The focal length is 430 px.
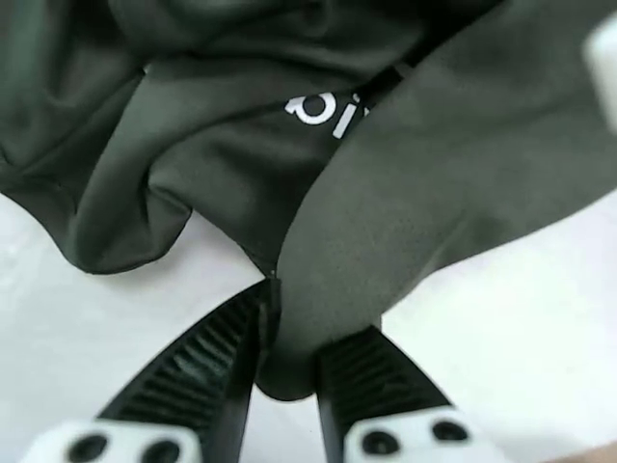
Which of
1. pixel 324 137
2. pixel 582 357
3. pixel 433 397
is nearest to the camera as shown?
pixel 433 397

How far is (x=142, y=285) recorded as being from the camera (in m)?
0.172

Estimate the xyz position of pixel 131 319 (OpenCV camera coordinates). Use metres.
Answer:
(-0.072, 0.035, 0.177)

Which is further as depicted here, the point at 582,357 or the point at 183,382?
the point at 582,357

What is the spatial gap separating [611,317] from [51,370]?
22.5 cm

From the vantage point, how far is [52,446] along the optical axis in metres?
0.071

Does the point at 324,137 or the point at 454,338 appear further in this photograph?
the point at 454,338

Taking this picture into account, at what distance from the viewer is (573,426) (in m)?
0.174

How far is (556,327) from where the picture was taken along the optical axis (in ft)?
0.524

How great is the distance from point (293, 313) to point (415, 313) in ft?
0.223

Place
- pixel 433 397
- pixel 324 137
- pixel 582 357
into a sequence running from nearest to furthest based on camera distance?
1. pixel 433 397
2. pixel 324 137
3. pixel 582 357

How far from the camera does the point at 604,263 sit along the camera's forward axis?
0.493 feet

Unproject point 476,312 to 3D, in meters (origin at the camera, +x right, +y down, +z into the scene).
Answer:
(0.062, 0.029, 0.161)

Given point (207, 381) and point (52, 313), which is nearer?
point (207, 381)

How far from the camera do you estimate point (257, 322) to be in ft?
0.381

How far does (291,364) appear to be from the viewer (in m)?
0.115

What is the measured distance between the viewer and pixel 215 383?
3.52 inches

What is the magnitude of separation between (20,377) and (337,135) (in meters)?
0.177

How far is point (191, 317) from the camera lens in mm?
174

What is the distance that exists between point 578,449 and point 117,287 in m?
0.198

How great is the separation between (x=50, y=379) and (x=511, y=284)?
195 mm

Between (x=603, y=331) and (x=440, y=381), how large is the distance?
6.1 centimetres

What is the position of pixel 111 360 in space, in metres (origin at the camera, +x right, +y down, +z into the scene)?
(-0.083, 0.054, 0.185)
